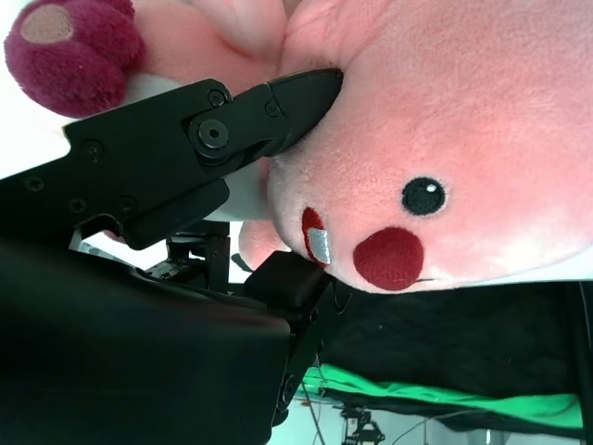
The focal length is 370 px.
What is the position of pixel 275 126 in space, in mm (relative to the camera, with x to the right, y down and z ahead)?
(-6, -25, 94)

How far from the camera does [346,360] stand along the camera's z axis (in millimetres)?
739

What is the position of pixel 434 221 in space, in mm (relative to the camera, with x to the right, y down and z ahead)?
(36, -1, 98)

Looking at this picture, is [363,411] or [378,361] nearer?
[378,361]

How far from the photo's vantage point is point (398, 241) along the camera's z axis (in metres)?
0.101

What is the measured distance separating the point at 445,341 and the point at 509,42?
68.2 centimetres

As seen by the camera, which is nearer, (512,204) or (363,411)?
(512,204)

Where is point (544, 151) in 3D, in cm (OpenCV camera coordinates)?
(6.1, -1.8, 9.0)

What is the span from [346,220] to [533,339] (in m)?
0.669

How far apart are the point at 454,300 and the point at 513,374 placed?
0.151 metres

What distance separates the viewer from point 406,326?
71.3 cm

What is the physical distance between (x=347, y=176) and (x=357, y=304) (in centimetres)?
70.6

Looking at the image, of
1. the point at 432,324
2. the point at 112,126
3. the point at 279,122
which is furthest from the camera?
the point at 432,324

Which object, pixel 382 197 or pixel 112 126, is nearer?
pixel 112 126

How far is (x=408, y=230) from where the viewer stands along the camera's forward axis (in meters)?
0.102

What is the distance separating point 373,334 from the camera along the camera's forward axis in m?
0.734

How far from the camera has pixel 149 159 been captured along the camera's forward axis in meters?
0.076

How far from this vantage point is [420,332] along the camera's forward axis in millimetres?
699

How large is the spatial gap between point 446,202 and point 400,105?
0.091 feet

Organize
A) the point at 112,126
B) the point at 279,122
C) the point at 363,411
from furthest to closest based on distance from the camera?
the point at 363,411
the point at 279,122
the point at 112,126

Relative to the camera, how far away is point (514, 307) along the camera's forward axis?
644 mm

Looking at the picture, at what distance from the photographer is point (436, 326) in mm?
689
